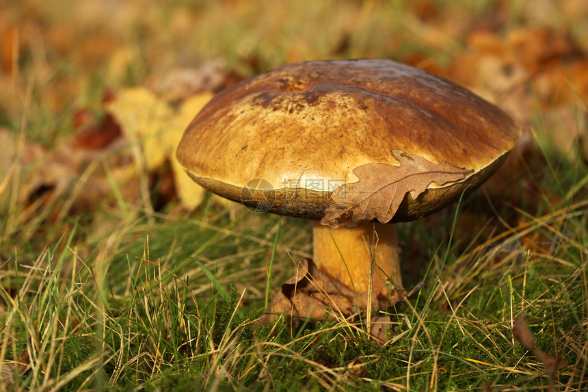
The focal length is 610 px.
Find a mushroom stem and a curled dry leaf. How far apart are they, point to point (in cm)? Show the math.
Mushroom stem: pixel (357, 256), depth ~ 25.6 cm
Curled dry leaf: pixel (386, 188), depth ~ 20.2 cm
Offset across the image ~ 2.8 cm
Depth offset = 25.6 - 20.2 = 5.4 cm
Total distance = sqrt(offset across the image**2 + depth offset**2) = sqrt(2.8**2 + 5.4**2) = 6.1 cm
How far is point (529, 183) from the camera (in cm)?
35.3
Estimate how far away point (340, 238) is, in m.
0.253
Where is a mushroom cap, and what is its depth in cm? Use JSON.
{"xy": [341, 133], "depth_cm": 20.6}
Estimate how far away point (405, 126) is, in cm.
21.0
